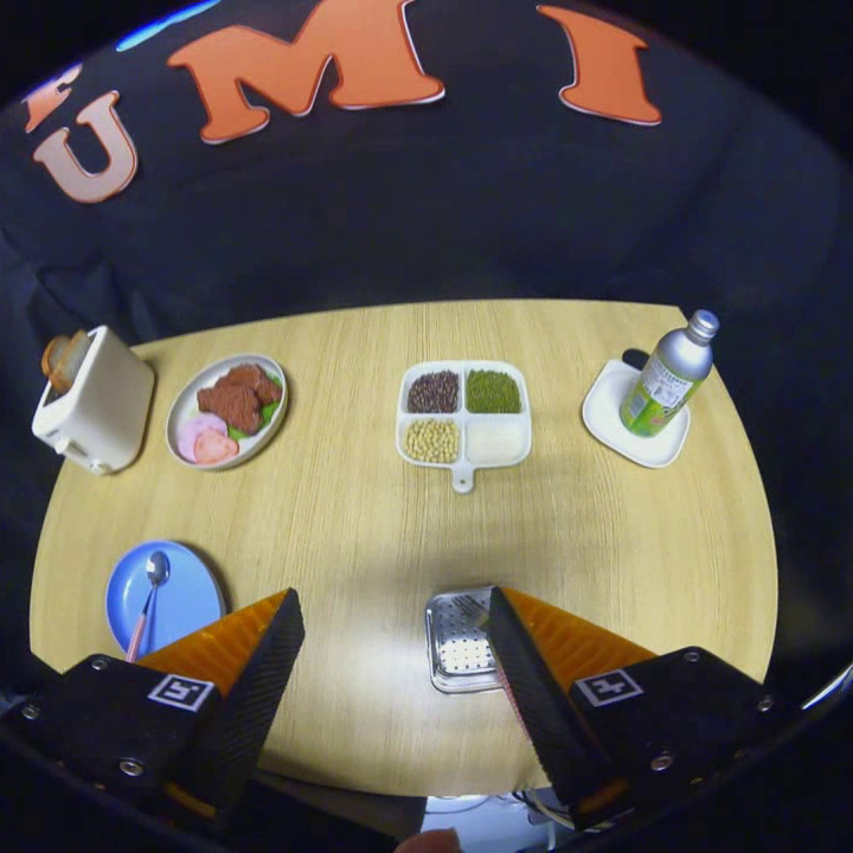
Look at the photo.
Q1. If the camera's far clipping plane were pulled steadily inward, which of the green-labelled bottle at x=677, y=369 or the spoon at x=155, y=560 would get clipped first?
A1. the spoon

Q2. If someone looks at a mirrored copy of this photo, which side, left or right, should they search for the green-labelled bottle at x=677, y=369?
A2. left

Q3. If the robot clears objects from left to right in the image, which does it pick first, the green-labelled bottle at x=677, y=369 or the spoon at x=155, y=560?
A3. the spoon

